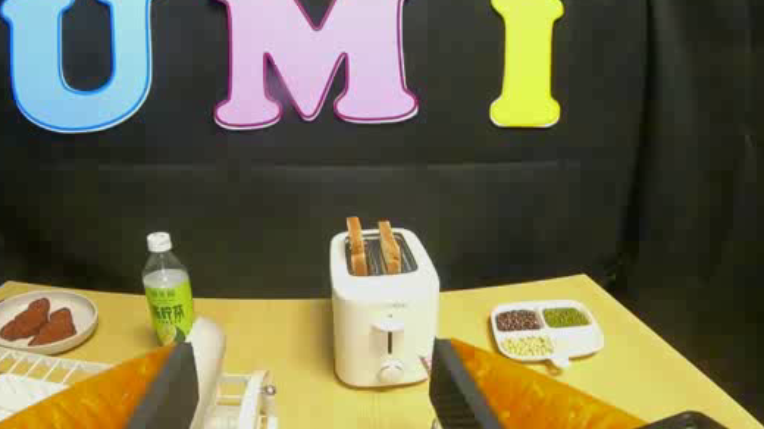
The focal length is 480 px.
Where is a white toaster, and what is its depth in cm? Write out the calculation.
Position in the image: (385, 306)
Endpoints: (334, 310), (437, 305)
Size in the image = √((437 - 334)² + (310 - 305)²) = 103 px
Actual size ≈ 11.3 cm
Distance from the camera = focal length × actual size / size in the image = 480 × 11.3 / 103 = 52.7 cm
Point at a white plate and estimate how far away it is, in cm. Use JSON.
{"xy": [65, 298], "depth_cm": 71.9}
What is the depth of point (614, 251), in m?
0.932
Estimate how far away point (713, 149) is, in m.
0.738
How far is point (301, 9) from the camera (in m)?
0.778
